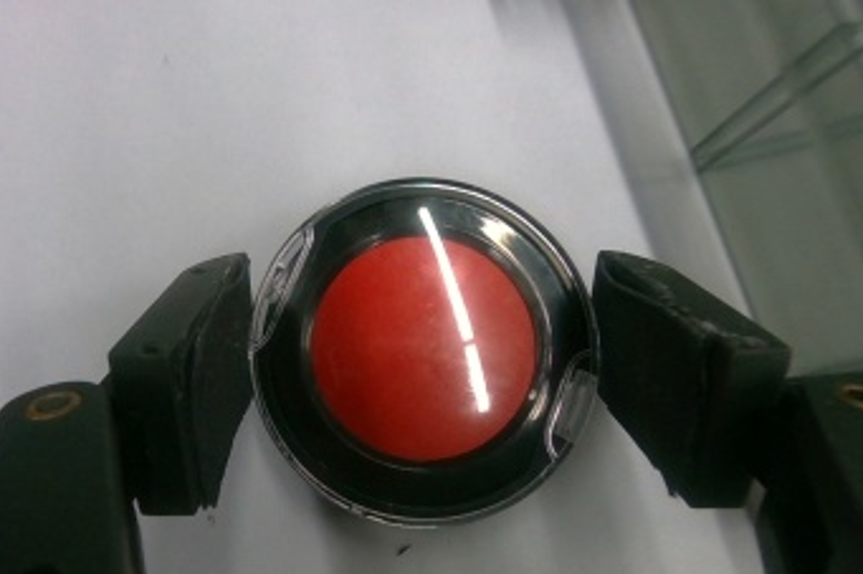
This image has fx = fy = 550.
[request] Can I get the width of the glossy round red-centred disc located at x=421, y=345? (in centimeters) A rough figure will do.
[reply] It's about 4 centimeters across.
